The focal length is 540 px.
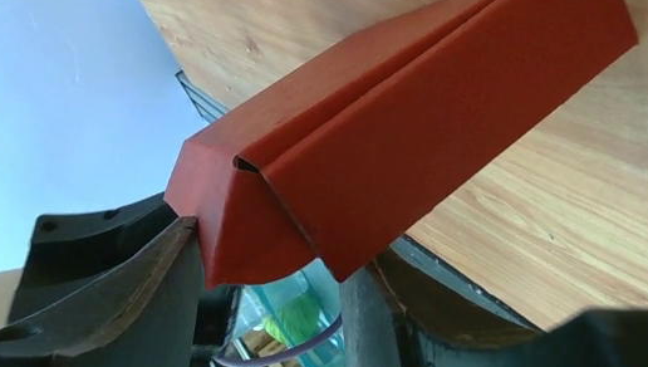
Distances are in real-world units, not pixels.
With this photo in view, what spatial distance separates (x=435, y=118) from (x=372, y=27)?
90 millimetres

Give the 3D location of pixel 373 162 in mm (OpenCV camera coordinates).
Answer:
(10, -4, 109)

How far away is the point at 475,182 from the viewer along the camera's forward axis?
0.704 feet

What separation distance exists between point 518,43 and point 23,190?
721 mm

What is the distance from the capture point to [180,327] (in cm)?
11.2

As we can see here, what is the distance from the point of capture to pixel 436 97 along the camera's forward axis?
11.0 cm

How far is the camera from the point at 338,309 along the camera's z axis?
866 millimetres

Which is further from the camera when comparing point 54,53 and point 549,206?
point 54,53

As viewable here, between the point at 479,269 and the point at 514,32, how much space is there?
0.581 feet

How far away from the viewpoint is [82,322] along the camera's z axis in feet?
0.239

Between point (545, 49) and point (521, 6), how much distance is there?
10 mm

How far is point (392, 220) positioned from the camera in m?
0.112

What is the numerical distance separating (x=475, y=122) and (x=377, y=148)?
0.022 meters

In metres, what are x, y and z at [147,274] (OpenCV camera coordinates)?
(-0.032, 0.017, 0.097)

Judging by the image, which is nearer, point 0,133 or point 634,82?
point 634,82

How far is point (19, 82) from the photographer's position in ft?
2.066

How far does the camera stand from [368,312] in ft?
0.329

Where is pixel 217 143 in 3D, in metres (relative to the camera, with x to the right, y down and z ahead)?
(-0.026, -0.010, 0.131)

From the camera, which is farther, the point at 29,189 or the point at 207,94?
the point at 29,189

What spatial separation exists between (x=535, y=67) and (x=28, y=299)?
8.91 inches

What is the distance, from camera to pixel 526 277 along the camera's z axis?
230mm

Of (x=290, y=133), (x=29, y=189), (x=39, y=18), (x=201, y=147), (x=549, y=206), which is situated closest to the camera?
(x=290, y=133)

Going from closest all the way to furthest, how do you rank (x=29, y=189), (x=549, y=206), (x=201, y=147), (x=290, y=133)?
(x=290, y=133)
(x=201, y=147)
(x=549, y=206)
(x=29, y=189)
